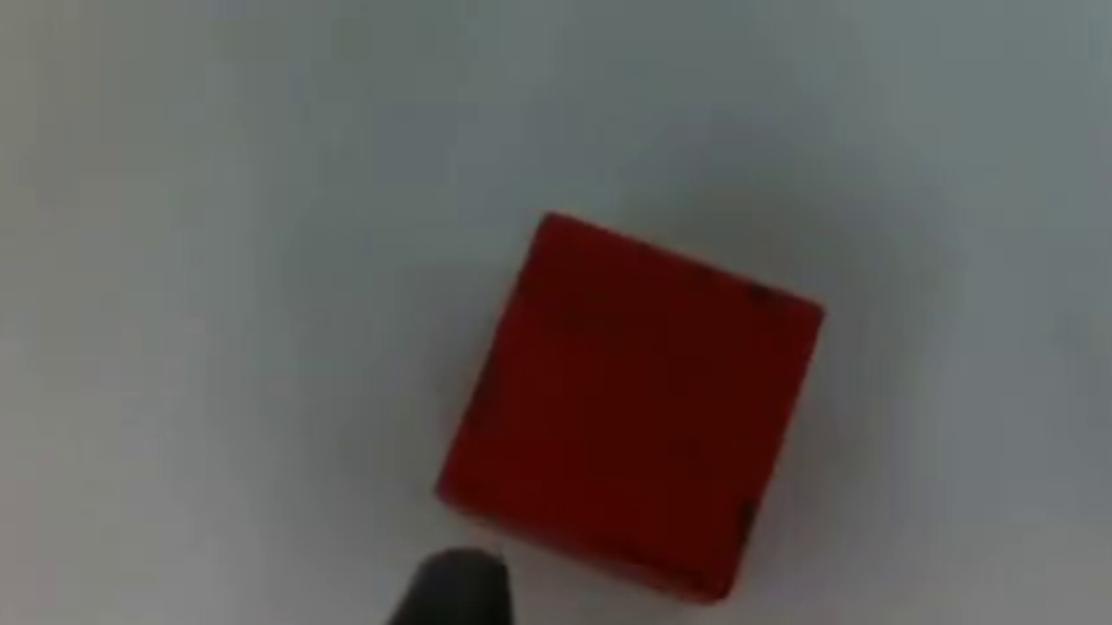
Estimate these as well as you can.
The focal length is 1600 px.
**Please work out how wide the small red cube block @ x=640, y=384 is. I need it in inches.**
1.9 in

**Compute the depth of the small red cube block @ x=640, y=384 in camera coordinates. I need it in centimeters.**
25.5 cm

